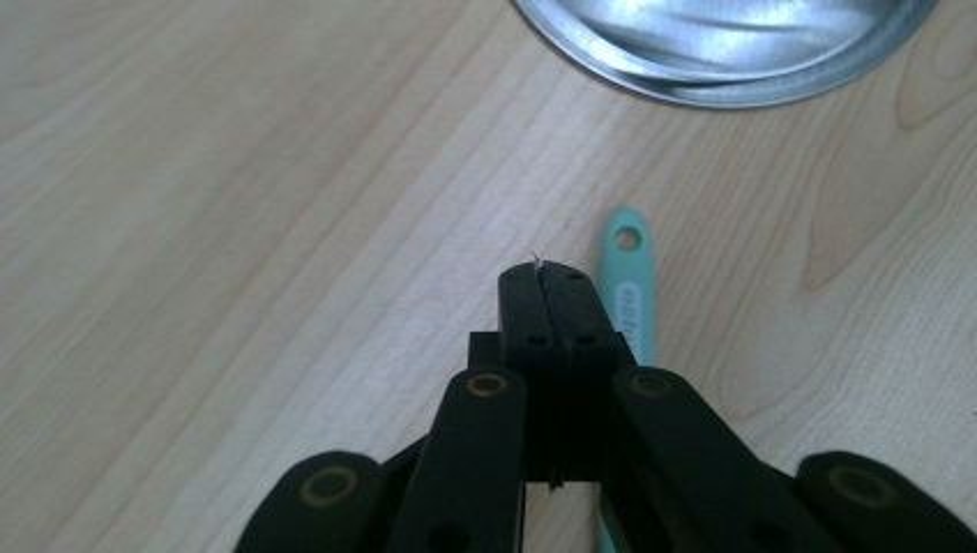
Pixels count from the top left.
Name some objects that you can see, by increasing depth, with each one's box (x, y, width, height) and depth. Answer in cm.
teal plastic utensil: [599, 207, 58, 346], 13.6 cm
silver metal plate: [514, 0, 424, 108], 14.7 cm

